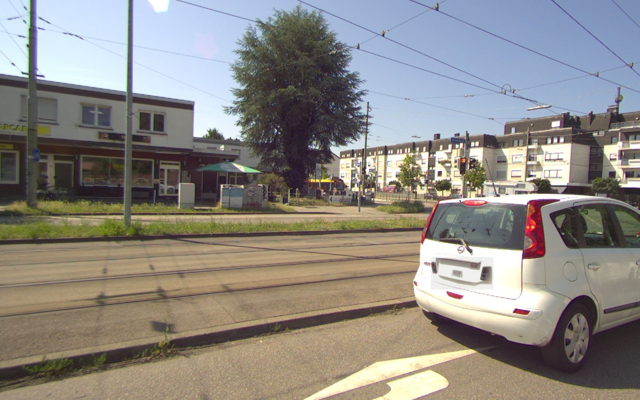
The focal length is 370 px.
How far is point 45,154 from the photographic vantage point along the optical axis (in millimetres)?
24940

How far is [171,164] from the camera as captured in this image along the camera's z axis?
28.4m

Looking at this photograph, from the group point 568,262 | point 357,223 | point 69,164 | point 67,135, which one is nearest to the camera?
point 568,262

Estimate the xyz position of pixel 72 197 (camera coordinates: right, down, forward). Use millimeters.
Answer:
(-14773, -130, 22418)

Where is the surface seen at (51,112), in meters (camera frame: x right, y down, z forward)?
(-16.29, -5.06, 22.77)

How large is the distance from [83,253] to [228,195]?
15.0 m

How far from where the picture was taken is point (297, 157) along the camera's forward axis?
3814cm

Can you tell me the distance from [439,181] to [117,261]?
242 ft

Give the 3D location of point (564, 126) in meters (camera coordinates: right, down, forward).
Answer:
(40.73, -11.74, 61.88)

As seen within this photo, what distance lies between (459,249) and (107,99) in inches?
1033

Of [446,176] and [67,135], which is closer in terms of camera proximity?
[67,135]

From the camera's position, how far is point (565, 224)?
11.1ft

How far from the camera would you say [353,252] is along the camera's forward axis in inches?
338

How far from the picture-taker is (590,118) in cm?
6401

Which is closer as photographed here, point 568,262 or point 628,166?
point 568,262

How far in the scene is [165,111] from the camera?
25881 millimetres

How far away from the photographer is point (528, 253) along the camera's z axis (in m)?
3.28

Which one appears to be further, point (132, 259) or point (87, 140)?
point (87, 140)

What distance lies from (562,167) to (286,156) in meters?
49.7

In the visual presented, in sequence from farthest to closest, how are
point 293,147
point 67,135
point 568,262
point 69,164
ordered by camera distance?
1. point 293,147
2. point 69,164
3. point 67,135
4. point 568,262

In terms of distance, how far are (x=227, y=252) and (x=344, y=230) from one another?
5.25 m

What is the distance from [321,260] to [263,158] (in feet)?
97.9

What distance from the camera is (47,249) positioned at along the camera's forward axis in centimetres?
773
